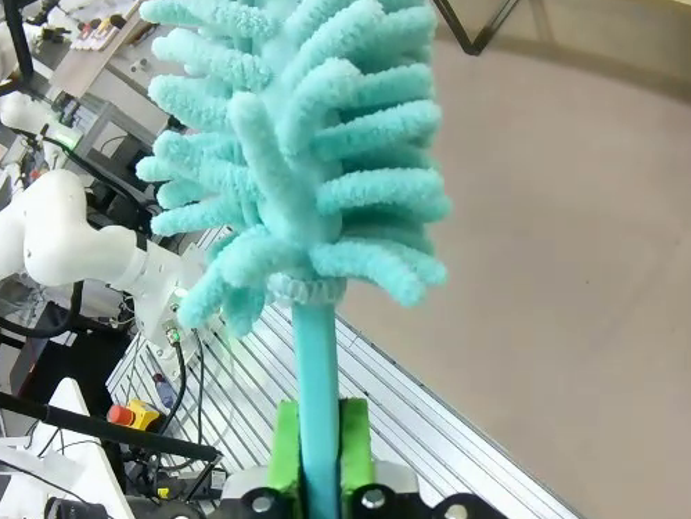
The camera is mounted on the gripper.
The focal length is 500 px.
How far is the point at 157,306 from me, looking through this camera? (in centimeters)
92 centimeters
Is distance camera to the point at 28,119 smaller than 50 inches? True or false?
false
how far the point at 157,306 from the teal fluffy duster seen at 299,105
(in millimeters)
909 millimeters
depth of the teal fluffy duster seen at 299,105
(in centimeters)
9 centimeters
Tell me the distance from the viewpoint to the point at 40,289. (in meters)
2.16 meters
